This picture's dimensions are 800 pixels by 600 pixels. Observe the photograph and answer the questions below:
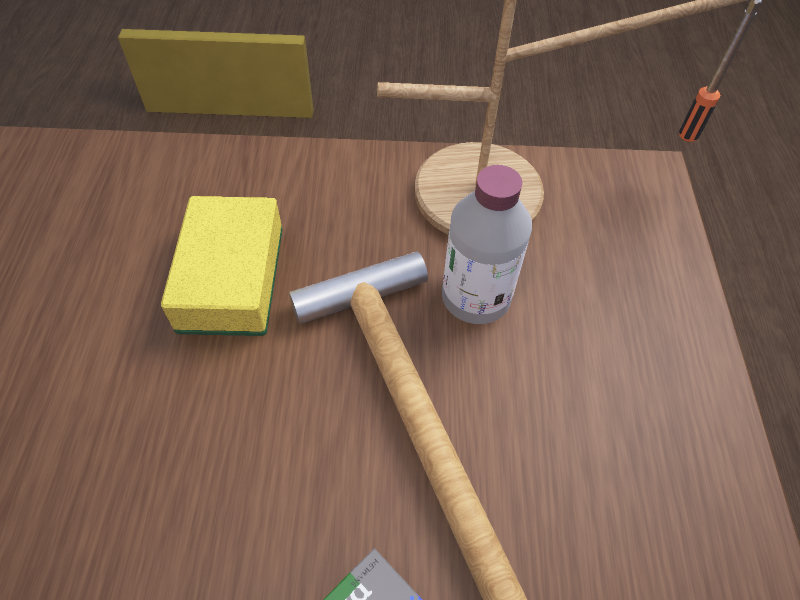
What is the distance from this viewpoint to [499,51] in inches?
18.45

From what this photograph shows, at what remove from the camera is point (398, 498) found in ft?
1.440

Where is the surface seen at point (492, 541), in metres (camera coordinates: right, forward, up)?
(0.058, 0.401, -0.151)

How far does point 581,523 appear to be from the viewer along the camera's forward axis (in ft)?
1.416

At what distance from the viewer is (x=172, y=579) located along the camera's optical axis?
0.408 metres

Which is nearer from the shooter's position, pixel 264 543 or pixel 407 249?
pixel 264 543

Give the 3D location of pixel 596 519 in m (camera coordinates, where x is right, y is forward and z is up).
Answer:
(0.133, 0.433, -0.148)

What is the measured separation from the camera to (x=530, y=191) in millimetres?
583

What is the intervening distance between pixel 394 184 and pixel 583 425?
0.278m

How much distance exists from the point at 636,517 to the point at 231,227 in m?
0.370

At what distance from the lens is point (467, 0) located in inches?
93.60

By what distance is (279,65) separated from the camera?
1842 mm

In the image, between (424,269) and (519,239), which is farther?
(424,269)

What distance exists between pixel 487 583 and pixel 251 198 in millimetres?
344

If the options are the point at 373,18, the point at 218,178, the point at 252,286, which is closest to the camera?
the point at 252,286

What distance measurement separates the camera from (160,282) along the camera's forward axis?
21.13 inches

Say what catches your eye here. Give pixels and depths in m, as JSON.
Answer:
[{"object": "sponge", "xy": [224, 267], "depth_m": 0.495}, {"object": "bottle", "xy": [486, 247], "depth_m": 0.441}]

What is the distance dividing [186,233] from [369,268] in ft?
0.488
